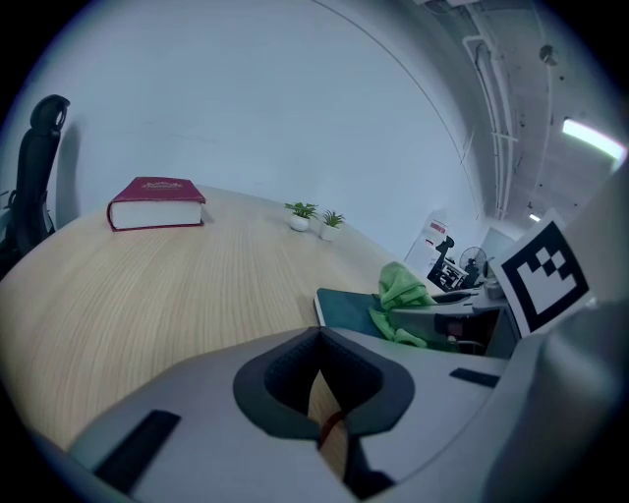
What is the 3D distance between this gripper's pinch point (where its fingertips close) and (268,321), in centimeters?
6.5

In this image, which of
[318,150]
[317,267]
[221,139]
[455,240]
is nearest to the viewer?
[317,267]

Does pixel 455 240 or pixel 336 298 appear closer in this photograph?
pixel 336 298

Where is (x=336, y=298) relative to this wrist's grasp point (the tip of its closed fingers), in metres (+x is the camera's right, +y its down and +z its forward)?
(0.016, 0.002, 0.069)

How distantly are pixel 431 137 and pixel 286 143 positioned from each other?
56.68 inches

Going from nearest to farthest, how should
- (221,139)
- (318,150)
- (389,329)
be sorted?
(389,329)
(221,139)
(318,150)

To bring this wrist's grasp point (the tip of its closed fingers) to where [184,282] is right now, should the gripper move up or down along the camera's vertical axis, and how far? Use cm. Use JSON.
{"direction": "up", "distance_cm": 2.2}

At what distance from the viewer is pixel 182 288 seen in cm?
12.4

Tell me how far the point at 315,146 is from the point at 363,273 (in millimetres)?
780

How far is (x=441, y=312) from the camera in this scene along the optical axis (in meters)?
0.102

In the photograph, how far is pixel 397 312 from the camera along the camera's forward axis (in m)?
0.149

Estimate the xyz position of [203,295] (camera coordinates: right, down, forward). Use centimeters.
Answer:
(-11.9, 4.3, 13.1)

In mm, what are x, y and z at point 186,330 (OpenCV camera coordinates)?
(-110, 65, 92)

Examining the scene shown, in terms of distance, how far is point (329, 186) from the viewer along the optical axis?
2.927 feet

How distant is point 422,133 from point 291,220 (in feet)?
4.990

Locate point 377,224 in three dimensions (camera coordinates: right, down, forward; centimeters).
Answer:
(53.1, -25.8, 123.1)

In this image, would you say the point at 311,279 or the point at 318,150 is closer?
the point at 311,279

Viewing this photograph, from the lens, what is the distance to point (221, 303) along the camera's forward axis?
0.438 ft

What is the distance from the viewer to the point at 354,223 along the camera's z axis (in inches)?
43.99

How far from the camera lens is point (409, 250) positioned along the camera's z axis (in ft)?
5.473

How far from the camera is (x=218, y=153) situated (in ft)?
1.859

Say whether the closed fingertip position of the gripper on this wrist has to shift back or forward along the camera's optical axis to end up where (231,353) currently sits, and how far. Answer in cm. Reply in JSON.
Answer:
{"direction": "back", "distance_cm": 4.4}

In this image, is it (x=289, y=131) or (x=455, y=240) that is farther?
(x=455, y=240)

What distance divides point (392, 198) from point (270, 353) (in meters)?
1.395

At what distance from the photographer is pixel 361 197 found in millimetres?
1029

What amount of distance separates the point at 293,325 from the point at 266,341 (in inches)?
2.56

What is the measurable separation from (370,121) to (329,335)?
1206 mm
